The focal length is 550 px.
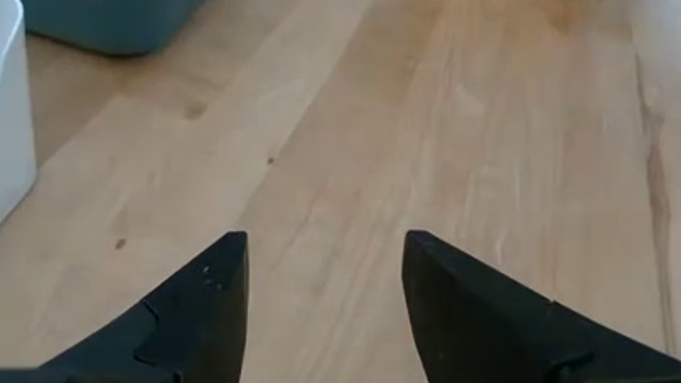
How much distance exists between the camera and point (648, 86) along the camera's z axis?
38.2 cm

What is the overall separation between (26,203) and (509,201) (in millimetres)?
226

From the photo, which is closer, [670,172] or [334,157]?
[334,157]

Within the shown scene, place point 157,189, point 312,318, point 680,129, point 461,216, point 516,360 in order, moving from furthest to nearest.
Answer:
point 680,129 → point 461,216 → point 157,189 → point 312,318 → point 516,360

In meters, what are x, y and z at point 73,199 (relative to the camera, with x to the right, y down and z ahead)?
(-0.116, 0.004, 0.225)

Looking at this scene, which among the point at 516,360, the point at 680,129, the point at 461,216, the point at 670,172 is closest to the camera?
the point at 516,360

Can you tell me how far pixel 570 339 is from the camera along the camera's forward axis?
0.223ft

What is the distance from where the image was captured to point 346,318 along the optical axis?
0.716 ft

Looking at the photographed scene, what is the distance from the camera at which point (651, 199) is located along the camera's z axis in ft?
0.998

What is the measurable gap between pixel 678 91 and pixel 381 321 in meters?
0.287

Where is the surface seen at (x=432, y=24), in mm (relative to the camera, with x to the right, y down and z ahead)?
(62, -116, 383)

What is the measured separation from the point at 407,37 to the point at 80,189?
0.232 meters

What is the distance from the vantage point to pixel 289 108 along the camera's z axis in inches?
11.58

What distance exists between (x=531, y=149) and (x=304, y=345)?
0.177 m

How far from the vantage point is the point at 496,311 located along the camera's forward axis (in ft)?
0.246

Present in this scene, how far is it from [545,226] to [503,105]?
9.1 cm

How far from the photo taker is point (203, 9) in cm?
34.2

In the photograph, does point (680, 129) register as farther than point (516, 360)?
Yes

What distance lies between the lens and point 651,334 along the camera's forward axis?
24.6cm

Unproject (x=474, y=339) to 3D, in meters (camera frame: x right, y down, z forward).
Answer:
(0.018, 0.021, 0.080)

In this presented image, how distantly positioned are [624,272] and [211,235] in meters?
0.187

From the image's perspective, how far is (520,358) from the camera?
69 mm

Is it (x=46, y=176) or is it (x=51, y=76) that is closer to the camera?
(x=46, y=176)
